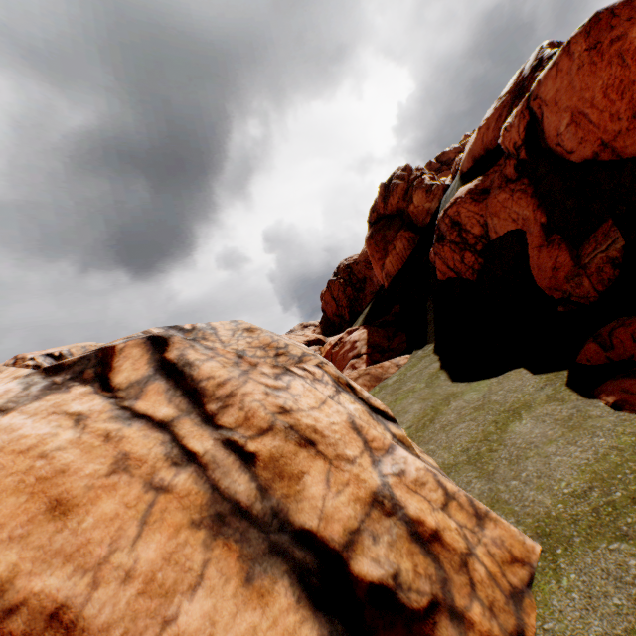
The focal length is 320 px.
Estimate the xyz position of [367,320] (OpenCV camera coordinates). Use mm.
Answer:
(5772, 292, 37312)

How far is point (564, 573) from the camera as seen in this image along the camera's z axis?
4.60 m

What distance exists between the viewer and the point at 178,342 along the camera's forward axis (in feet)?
20.5

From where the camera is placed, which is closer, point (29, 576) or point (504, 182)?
point (29, 576)

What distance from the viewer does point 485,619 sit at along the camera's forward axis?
13.6ft

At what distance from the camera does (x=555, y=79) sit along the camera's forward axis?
1142 centimetres

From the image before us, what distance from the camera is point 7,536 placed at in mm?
3287

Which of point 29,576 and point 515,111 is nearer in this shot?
point 29,576

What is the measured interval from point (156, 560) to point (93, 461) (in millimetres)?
1490

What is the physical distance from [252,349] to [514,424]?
23.9ft

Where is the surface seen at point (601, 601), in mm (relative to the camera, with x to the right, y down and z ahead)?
(3656, 3656, 4098)

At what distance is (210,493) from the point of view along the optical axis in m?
4.22

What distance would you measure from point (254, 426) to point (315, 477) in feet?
4.17

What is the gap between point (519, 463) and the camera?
22.8 ft

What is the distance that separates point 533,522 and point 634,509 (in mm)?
1438

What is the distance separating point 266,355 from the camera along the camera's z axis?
8.88 meters

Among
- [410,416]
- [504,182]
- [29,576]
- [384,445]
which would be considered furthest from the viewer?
[504,182]

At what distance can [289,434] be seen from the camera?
534 centimetres

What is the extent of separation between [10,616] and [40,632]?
313 millimetres

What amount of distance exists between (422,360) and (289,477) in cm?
1478

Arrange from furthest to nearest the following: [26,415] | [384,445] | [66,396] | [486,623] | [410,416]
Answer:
1. [410,416]
2. [384,445]
3. [66,396]
4. [26,415]
5. [486,623]

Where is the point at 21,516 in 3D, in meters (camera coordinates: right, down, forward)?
(-3.21, 2.14, 3.44)

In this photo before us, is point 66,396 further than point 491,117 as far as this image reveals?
No
